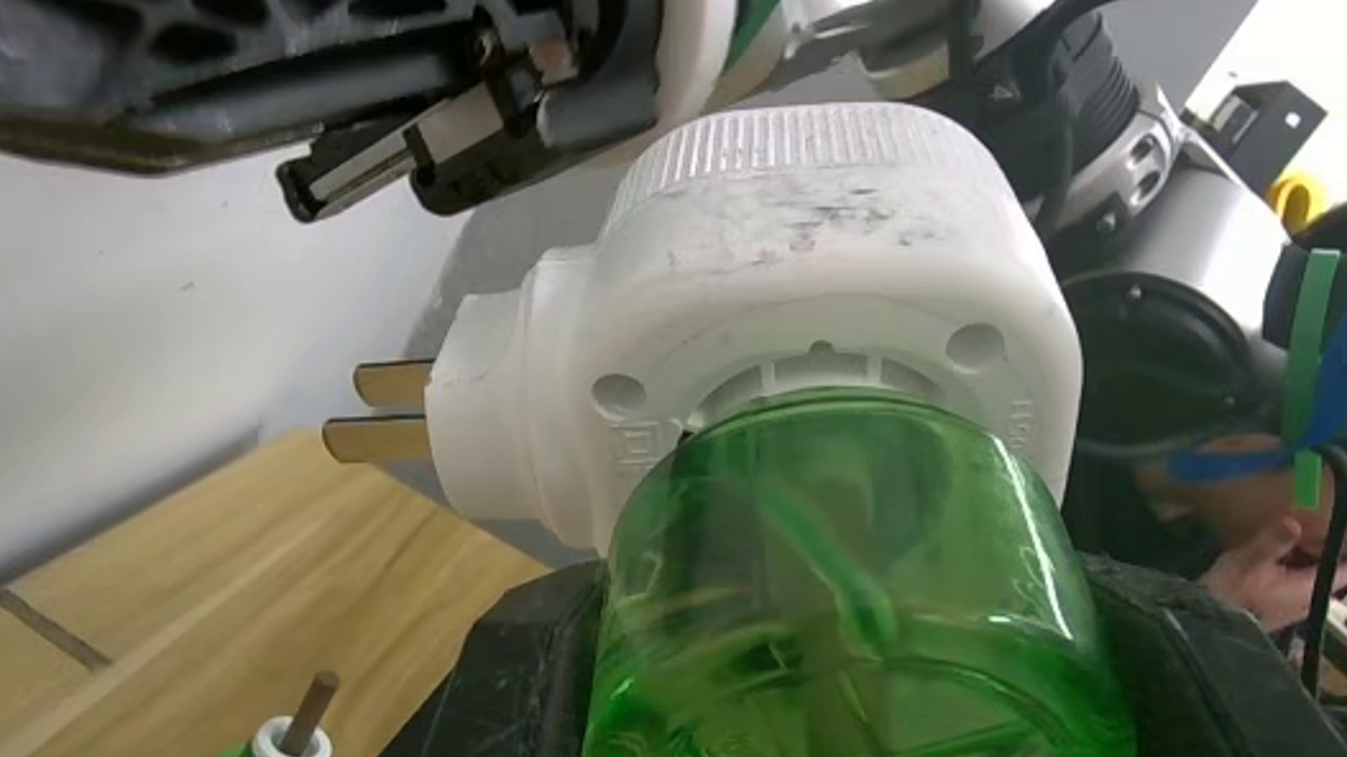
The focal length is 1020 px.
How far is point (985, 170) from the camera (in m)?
0.11
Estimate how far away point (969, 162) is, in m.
0.10
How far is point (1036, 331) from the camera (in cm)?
9.5
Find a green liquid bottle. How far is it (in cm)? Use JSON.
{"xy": [860, 722], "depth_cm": 7.4}
